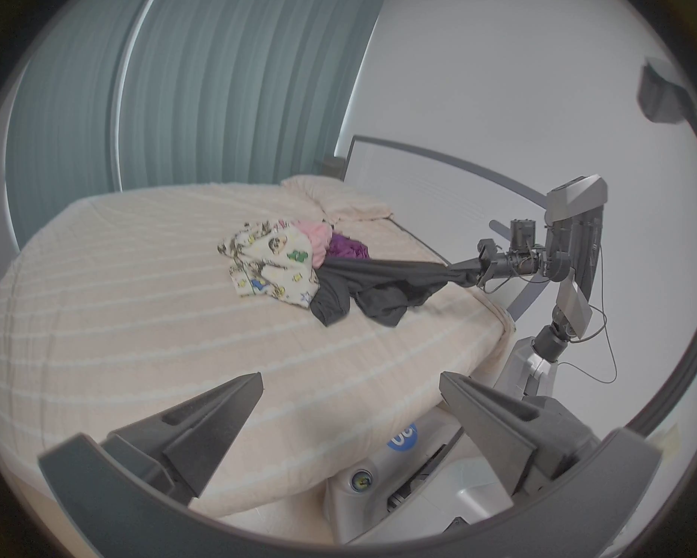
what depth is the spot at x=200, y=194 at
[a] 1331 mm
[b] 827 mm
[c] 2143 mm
[b] 827 mm
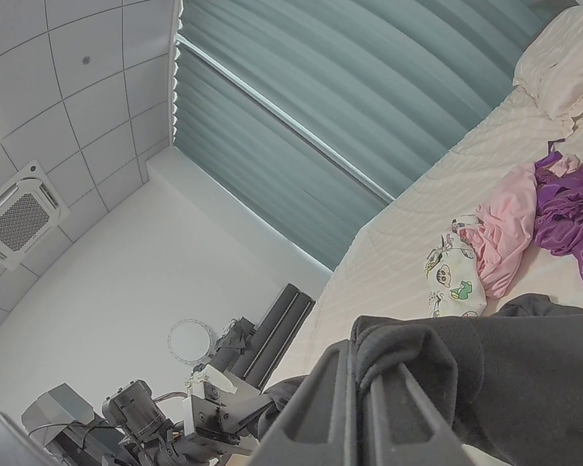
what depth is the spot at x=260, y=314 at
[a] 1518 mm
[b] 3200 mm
[b] 3200 mm
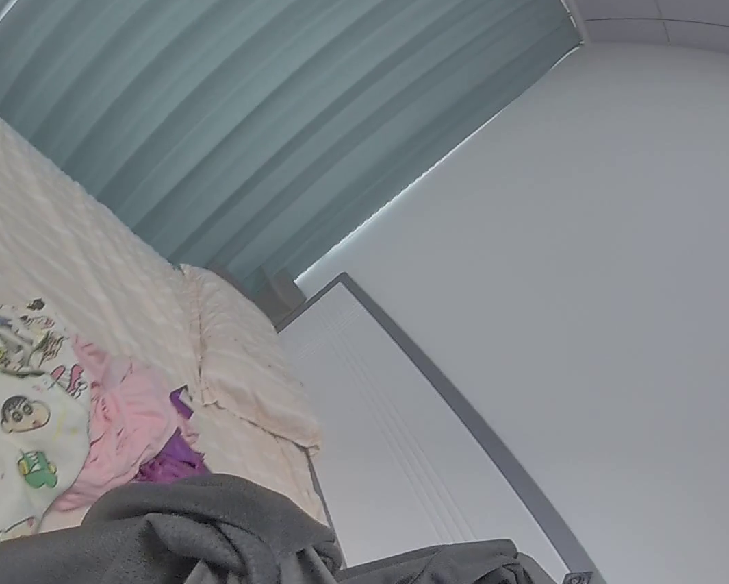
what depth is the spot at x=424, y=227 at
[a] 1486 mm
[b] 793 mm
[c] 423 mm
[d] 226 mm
[a] 1486 mm
